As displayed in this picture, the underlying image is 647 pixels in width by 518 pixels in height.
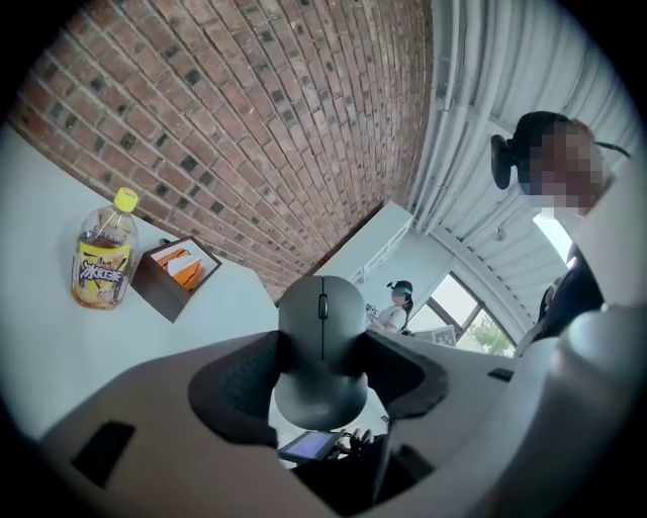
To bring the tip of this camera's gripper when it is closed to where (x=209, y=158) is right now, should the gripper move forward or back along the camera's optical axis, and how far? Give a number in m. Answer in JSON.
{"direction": "forward", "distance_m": 0.247}

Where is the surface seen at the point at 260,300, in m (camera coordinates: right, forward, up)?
(-0.266, 0.615, -0.189)

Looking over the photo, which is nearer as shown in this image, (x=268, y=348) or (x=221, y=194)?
(x=268, y=348)

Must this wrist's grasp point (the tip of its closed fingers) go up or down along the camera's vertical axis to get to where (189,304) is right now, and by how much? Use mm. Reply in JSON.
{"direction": "down", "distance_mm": 64}

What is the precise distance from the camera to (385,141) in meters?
0.79

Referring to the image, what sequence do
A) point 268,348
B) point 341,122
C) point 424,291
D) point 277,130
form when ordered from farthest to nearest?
point 424,291, point 341,122, point 277,130, point 268,348

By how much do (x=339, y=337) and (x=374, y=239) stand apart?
1.25 metres

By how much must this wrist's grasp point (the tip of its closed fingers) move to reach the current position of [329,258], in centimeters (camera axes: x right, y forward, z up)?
(5.7, 132.1, 4.1)

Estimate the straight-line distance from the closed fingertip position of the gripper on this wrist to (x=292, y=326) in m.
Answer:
0.04

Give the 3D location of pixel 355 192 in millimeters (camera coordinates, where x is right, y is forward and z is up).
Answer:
(228, 988, 445)

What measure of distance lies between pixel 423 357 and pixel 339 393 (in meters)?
0.05

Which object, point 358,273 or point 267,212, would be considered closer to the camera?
point 267,212

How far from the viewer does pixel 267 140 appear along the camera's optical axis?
0.43m

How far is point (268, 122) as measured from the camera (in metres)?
0.39

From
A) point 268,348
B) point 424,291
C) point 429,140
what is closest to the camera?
point 268,348

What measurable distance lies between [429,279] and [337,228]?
190.4cm

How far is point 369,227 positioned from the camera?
1281 millimetres

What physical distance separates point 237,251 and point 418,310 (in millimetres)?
2458

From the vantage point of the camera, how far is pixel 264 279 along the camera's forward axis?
98.5cm

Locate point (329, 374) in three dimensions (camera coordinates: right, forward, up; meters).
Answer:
(0.004, 0.072, -0.066)

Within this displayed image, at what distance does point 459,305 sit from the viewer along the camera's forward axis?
190.0 cm

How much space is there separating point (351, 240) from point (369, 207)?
1.091ft

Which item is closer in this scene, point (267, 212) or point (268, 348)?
point (268, 348)

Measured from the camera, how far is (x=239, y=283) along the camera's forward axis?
0.58 m

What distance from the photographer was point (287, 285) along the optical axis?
4.160ft

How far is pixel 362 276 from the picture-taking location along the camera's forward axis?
151.2 cm

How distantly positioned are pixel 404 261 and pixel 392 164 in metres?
1.65
